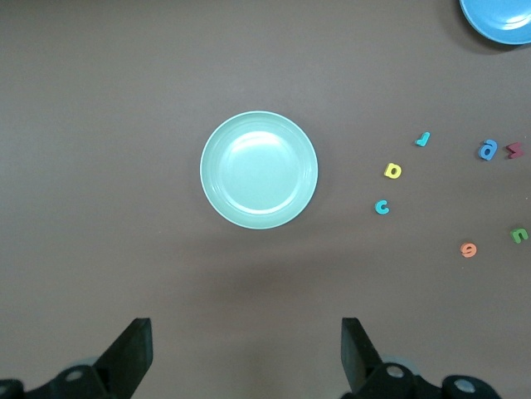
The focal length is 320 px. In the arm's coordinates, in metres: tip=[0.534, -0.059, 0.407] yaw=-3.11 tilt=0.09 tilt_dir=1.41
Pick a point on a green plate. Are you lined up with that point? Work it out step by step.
Green plate: at (259, 160)
Going straight down, the gripper lands at: (266, 197)
Error right in the picture: about -0.011 m
Error up in the picture: about 0.066 m
Picture right, in the arm's axes = (cos(yaw), sin(yaw)) = (cos(-3.11), sin(-3.11)) = (-1.000, -0.032)
Picture up, in the arm's axes = (-sin(yaw), cos(yaw)) = (0.032, -1.000)
Move = error right * picture right + error up * picture up = -0.011 * (-1.000, -0.032) + 0.066 * (0.032, -1.000) = (0.013, -0.066) m
New position = tip + move = (0.534, -0.059) + (0.013, -0.066) = (0.547, -0.125) m
Distance to move = sqrt(0.013^2 + (-0.066)^2) = 0.067 m
Lined up (within 0.02 m)? 0.067 >= 0.02, so no
